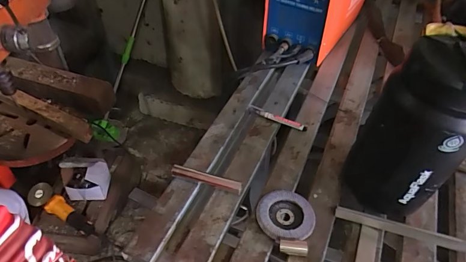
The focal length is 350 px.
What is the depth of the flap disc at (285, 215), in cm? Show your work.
Edge pixels: (255, 216), (315, 216)
True size ~ 9.6 cm
Size in pixels = 315 - 255 = 60 px
Depth = focal length * true size / size in pixels = 350 * 9.6 / 60 = 56.0 cm
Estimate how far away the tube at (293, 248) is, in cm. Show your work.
Edge pixels: (279, 246), (308, 249)
True size ~ 4.3 cm
Size in pixels = sqrt((308 - 279)**2 + (249 - 246)**2) = 29 px
Depth = focal length * true size / size in pixels = 350 * 4.3 / 29 = 51.9 cm
